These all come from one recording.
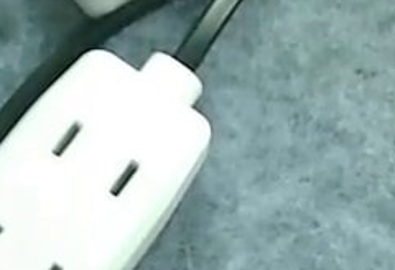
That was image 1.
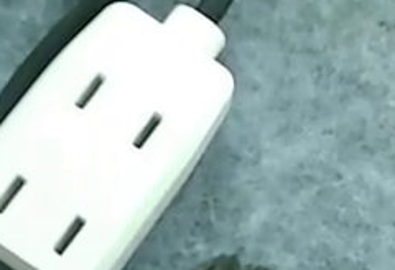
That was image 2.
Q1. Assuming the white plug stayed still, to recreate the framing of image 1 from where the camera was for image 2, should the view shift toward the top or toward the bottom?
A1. toward the top

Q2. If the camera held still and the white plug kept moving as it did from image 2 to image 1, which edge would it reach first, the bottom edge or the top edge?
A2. the bottom edge

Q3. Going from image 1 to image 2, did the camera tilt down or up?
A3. down

